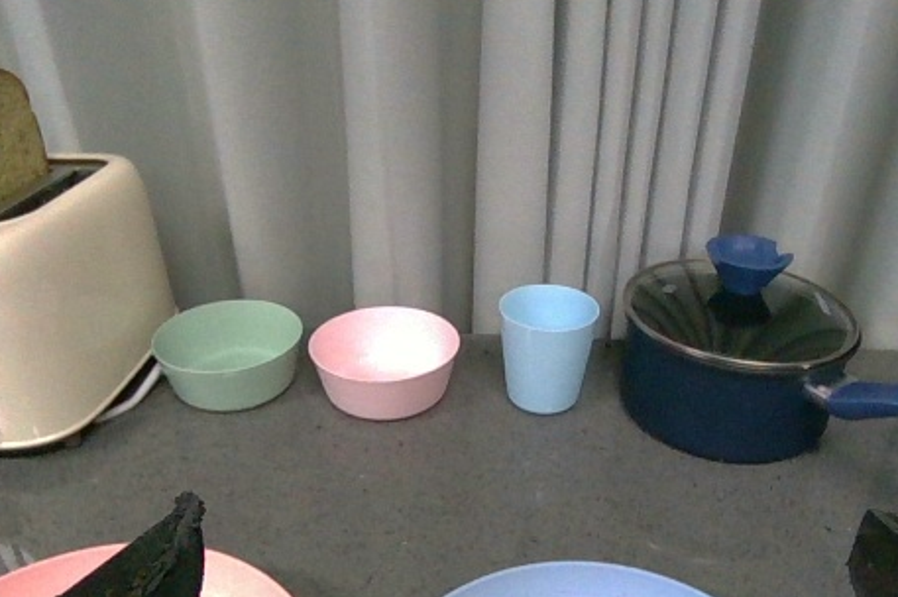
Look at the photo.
**Question:** check: width of the green bowl seen at (215,342) < 5cm?
**Answer:** no

**Question:** What's farther from the viewpoint: the green bowl seen at (215,342) or the saucepan seen at (739,352)?
**Answer:** green bowl

